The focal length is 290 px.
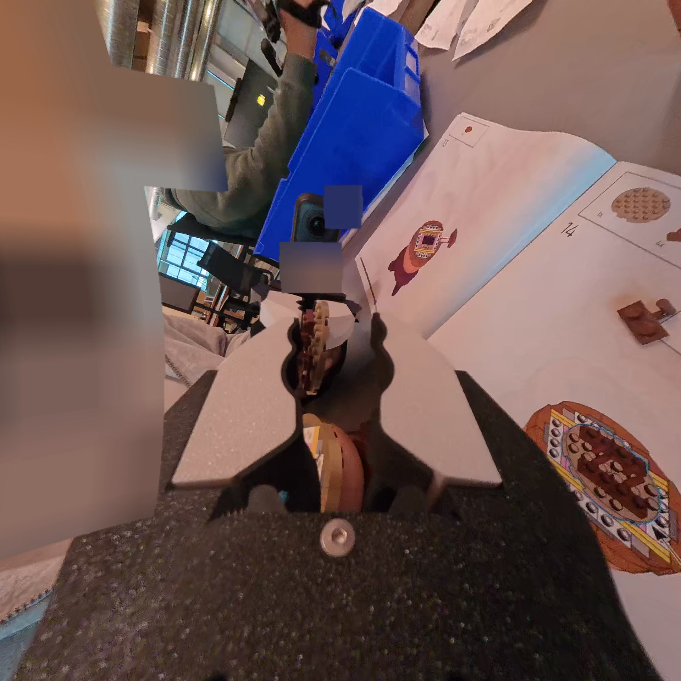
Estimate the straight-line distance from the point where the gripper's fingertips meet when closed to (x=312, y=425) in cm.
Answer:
7.6

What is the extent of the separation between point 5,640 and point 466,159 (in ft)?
1.494

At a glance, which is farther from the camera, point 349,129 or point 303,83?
point 303,83

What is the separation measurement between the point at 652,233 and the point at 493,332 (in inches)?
2.93

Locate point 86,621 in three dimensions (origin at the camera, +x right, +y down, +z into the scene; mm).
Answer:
(-38, 42, 43)

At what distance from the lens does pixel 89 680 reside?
0.118 feet

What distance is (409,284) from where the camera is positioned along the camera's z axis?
0.242m

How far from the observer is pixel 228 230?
1.001 m

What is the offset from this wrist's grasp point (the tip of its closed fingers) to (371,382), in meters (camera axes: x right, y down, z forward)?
(0.029, 0.048, 0.109)

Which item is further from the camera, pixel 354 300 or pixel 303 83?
pixel 303 83

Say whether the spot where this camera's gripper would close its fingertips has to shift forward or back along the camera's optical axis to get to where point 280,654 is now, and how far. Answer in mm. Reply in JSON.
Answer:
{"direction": "back", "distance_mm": 105}

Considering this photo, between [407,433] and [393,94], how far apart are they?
33.1 cm

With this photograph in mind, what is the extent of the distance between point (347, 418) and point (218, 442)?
0.669 feet

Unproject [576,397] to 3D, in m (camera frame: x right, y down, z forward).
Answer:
(0.101, 0.024, 0.122)

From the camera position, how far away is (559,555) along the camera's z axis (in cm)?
5.1

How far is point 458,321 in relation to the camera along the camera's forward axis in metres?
0.192

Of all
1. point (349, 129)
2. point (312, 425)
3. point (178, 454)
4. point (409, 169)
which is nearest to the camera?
point (178, 454)

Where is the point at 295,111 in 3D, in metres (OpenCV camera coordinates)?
(-0.100, -0.509, 0.636)

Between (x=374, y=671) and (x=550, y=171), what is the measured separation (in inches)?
8.32

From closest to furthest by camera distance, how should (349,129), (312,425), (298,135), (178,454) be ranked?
(178,454) < (312,425) < (349,129) < (298,135)

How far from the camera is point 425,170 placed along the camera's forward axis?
299 mm

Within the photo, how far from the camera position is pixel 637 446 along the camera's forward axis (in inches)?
4.01

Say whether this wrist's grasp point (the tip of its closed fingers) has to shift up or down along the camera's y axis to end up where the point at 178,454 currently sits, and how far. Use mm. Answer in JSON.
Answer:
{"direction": "down", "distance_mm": 37}

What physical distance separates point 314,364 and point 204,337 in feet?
1.127

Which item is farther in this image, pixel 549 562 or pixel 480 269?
pixel 480 269

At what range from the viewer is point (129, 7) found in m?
3.303

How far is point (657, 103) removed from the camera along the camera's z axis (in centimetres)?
13.4
